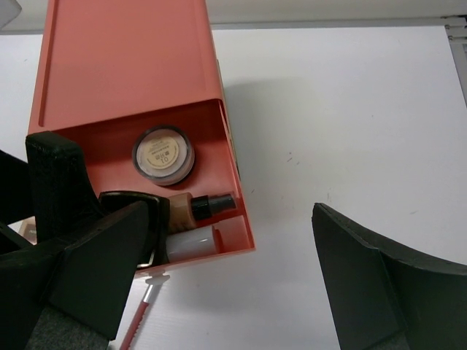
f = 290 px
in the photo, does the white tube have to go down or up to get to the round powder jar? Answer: up
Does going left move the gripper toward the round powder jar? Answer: yes
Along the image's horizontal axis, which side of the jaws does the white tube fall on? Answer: left
